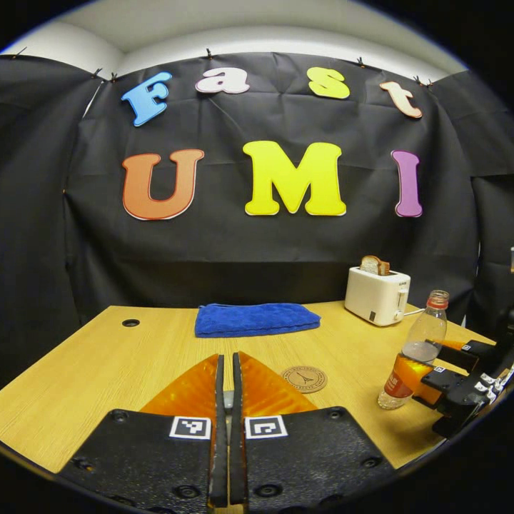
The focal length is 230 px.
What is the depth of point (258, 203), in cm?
68.0
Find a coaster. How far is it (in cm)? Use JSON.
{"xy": [307, 379], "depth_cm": 34.0}
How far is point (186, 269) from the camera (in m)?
0.703
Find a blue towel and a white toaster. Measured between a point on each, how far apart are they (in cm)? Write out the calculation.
Blue towel: at (269, 318), depth ≈ 57.4 cm
White toaster: at (377, 291), depth ≈ 50.4 cm
Gap in the image plane ≈ 29.4 cm
Depth gap = 57.4 − 50.4 = 7.0 cm
Distance = √(gap in the image plane² + depth gap²) = √(29.4² + 7.0²) = 30.2 cm
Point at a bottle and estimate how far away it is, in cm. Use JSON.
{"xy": [390, 398], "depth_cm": 20.6}
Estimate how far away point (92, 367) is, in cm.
34.6
